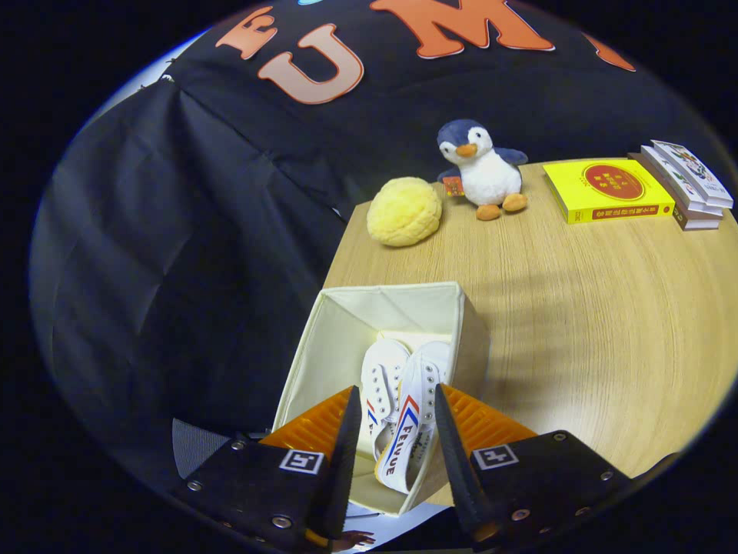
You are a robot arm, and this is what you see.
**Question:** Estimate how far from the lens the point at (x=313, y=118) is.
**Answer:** 66.5 centimeters

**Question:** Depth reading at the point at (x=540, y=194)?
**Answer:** 41.1 centimeters

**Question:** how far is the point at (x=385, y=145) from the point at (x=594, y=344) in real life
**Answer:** 79.4 centimeters

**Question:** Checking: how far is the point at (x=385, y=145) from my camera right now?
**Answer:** 69.9 centimeters

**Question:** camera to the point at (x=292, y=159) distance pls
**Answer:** 83.0 centimeters

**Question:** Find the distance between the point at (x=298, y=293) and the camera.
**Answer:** 103.4 centimeters

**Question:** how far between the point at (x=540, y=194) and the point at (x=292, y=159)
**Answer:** 82.9 centimeters

